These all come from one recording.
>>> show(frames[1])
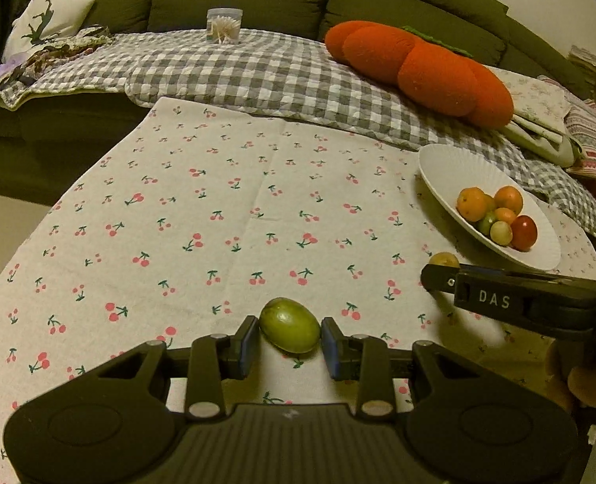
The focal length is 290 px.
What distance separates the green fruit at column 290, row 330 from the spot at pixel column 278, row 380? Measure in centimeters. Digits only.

3.5

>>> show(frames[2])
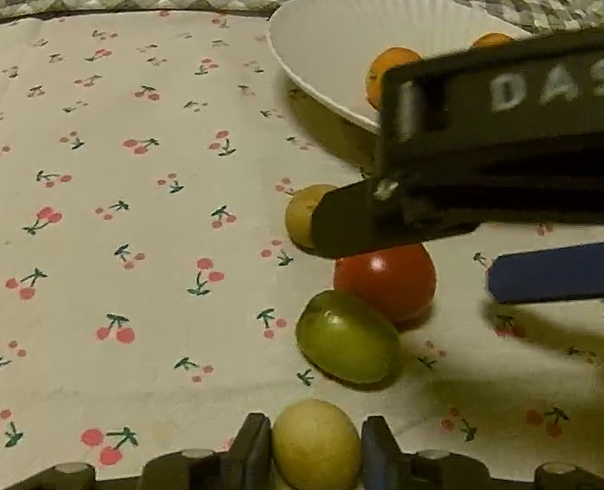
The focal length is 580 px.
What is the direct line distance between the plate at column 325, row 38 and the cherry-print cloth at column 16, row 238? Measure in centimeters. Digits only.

21.0

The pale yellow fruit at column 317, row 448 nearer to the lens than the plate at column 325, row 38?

yep

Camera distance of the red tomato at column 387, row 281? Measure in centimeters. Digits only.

19.8

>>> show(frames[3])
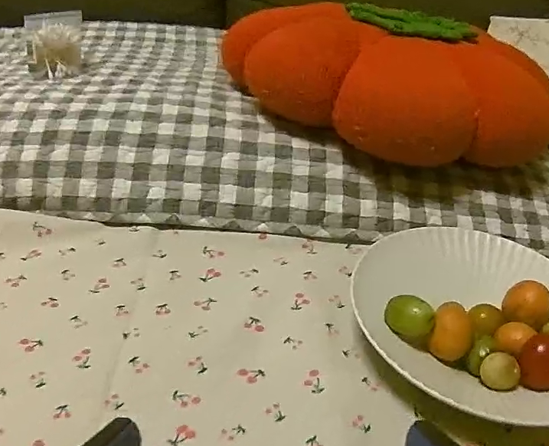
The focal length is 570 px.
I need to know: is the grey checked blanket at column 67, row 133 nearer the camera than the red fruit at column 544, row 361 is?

nope

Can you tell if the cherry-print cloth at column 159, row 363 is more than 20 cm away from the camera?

yep

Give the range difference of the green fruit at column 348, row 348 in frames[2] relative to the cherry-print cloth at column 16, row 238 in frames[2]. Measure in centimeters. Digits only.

-3.8

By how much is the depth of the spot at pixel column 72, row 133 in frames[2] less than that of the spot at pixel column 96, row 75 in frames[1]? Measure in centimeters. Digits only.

7.9

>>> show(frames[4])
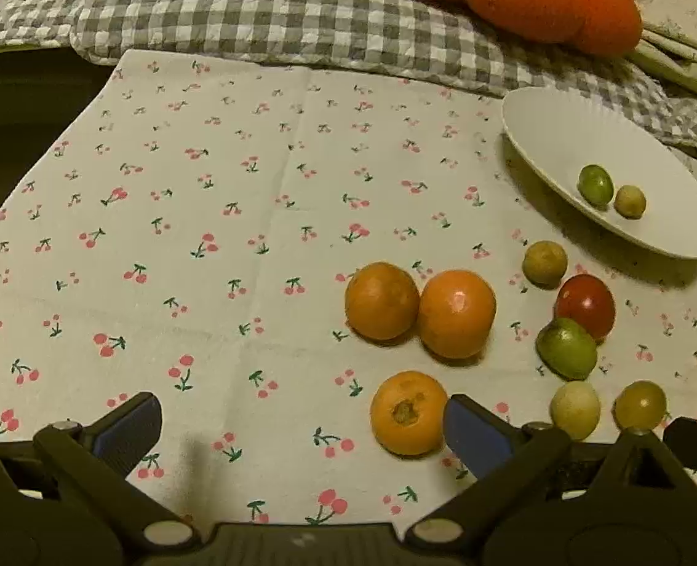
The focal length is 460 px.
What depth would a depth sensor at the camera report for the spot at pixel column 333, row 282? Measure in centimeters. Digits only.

24.4

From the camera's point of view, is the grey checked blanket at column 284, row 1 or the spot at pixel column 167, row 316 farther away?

grey checked blanket at column 284, row 1

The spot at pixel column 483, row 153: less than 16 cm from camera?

nope

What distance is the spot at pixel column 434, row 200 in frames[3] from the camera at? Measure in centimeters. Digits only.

51.7

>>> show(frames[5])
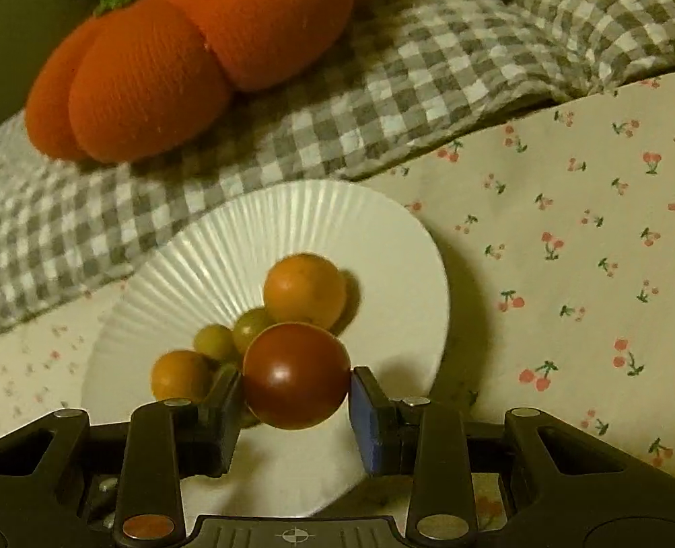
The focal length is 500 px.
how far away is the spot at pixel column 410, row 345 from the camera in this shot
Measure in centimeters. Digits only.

21.5

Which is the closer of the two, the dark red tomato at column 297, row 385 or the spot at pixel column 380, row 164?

dark red tomato at column 297, row 385

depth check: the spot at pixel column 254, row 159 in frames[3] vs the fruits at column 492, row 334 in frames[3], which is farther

spot at pixel column 254, row 159 in frames[3]

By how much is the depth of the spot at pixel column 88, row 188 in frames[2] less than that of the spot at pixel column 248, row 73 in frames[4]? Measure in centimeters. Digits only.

13.7

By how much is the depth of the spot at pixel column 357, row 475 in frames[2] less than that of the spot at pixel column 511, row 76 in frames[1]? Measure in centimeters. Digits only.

37.9

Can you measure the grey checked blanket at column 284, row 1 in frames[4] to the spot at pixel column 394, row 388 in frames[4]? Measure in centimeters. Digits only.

38.4

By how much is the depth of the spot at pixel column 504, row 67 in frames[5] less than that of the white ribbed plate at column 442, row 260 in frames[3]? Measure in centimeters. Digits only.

15.0

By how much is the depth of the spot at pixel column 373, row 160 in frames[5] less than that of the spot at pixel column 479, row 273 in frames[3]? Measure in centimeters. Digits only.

12.6

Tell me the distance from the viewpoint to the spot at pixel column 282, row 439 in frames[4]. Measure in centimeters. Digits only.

18.5

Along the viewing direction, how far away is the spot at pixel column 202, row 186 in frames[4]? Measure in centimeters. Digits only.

27.7

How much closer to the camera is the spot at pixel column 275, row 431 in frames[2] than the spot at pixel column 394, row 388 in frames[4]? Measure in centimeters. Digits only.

2.9

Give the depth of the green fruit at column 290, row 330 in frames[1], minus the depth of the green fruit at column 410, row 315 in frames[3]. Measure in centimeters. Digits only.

-22.2

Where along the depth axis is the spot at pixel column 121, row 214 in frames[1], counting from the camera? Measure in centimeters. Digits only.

21.3

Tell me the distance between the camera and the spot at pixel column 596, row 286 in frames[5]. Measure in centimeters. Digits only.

22.8

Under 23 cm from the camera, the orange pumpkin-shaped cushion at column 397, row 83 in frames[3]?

nope

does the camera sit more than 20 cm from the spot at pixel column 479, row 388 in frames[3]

yep

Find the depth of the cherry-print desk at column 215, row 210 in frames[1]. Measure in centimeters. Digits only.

23.6

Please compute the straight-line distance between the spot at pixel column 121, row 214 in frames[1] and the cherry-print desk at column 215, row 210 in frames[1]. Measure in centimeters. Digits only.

8.2

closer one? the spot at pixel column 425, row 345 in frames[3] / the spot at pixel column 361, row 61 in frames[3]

spot at pixel column 425, row 345 in frames[3]

